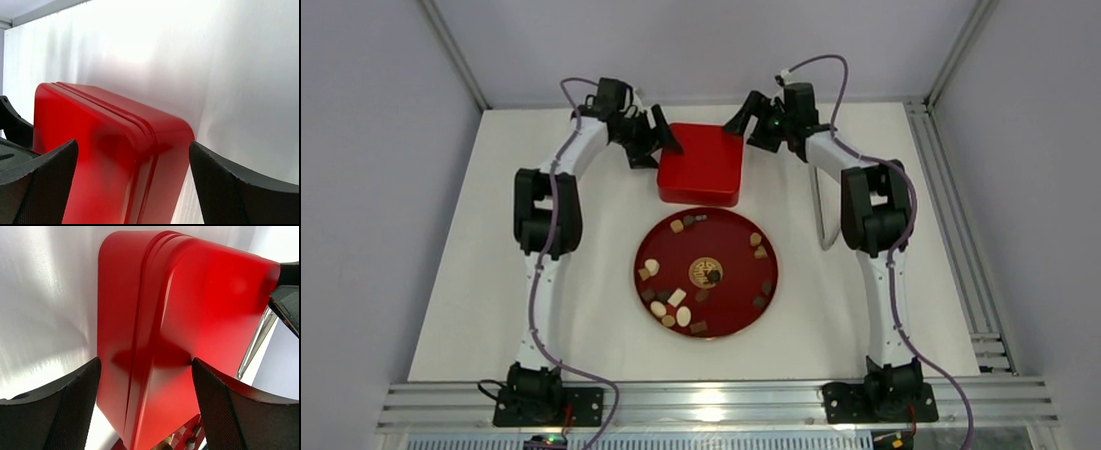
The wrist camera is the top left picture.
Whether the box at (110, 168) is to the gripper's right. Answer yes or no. No
